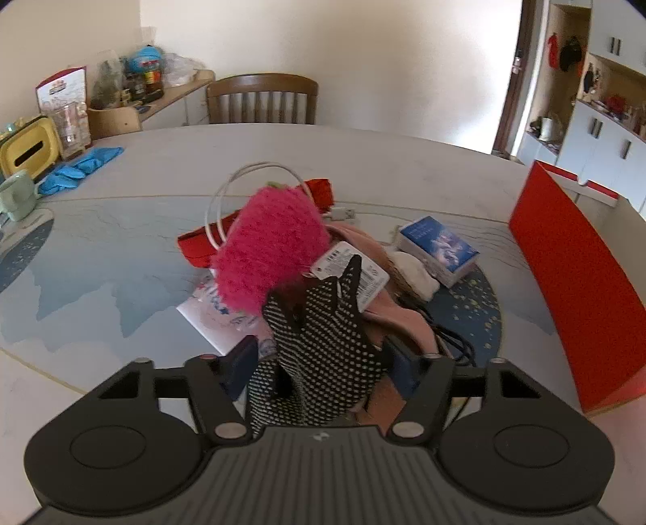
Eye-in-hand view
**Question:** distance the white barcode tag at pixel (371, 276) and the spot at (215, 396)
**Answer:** 160 millimeters

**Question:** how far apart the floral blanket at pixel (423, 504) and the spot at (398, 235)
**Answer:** I don't see a floral blanket.

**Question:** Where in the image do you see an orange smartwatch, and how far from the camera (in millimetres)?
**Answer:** I can't spot any orange smartwatch.

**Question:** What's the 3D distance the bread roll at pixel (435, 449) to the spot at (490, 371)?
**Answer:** I don't see any bread roll in this image.

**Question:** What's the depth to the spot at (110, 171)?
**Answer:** 464 millimeters

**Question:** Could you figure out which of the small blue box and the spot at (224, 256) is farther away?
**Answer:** the small blue box

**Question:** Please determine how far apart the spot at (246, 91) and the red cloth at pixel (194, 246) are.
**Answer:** 1061 millimeters

